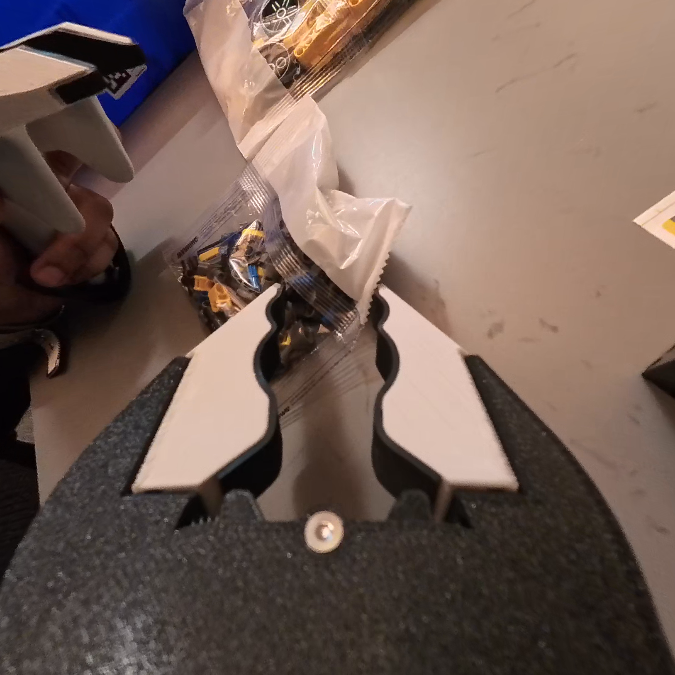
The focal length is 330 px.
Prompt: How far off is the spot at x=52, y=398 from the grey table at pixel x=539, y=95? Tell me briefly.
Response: ~0.34 m

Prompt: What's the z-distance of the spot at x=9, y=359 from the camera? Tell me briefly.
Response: 0.24 m from the camera.

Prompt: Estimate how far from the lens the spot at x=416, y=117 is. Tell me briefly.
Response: Depth: 0.18 m.

